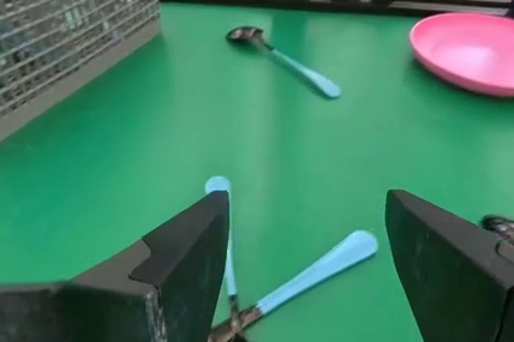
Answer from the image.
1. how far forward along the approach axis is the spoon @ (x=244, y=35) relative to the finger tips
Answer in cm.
42.9
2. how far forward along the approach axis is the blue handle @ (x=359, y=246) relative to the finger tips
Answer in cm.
14.2
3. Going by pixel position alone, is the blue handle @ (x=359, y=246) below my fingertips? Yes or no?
Yes.
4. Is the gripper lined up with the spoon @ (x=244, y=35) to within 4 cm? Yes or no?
No.
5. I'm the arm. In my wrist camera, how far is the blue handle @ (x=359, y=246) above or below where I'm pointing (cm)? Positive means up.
-11.1
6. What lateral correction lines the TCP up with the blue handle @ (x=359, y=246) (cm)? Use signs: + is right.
4.8
